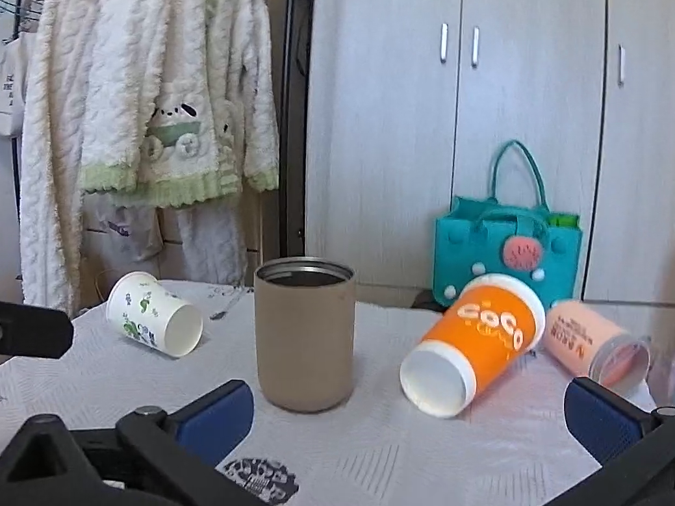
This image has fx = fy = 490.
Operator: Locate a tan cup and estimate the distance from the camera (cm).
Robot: column 305, row 335, 32 cm
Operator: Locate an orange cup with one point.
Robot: column 473, row 341
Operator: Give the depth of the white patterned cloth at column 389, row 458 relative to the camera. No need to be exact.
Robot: 30 cm or so.
